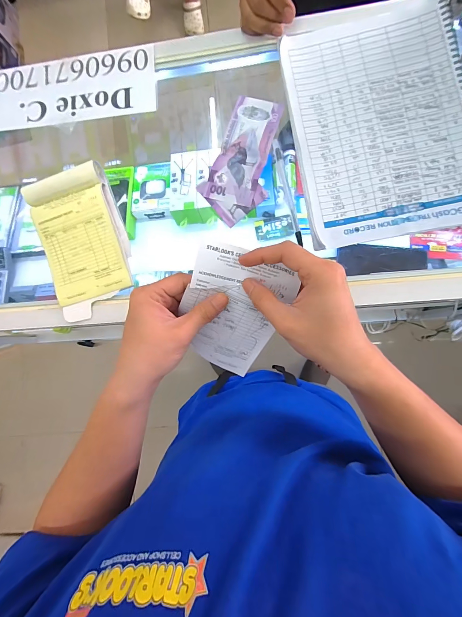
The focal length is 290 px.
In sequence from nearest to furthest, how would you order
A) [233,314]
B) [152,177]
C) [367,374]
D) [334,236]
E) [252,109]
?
[367,374] → [233,314] → [334,236] → [252,109] → [152,177]

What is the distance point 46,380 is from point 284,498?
70.95 inches

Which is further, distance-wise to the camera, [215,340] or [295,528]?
[215,340]

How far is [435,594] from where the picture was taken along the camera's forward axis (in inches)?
6.21

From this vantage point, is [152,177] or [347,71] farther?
[152,177]

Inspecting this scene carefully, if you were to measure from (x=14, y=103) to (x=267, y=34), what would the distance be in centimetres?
38.9

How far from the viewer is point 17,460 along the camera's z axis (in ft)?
5.27

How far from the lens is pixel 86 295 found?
0.40 m

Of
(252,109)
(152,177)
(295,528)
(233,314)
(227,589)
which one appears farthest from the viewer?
(152,177)

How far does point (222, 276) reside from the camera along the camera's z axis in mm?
291

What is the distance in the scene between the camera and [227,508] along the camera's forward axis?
0.22 meters

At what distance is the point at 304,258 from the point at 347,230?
14.9cm

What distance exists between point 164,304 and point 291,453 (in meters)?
0.20

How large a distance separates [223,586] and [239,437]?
155mm

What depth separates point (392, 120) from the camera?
36.7cm

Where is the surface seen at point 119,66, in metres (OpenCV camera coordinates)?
(-0.164, -0.355, 0.428)

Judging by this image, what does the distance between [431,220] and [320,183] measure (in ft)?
0.46

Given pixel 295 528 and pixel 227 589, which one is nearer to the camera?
pixel 227 589

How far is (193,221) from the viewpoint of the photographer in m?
0.65

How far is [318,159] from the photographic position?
0.37m

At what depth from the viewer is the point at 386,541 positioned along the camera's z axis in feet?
0.61

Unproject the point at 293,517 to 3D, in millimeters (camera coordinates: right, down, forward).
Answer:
(45, 150, 211)

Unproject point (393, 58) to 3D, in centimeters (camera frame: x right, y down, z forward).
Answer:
(21.1, -32.4, 37.6)
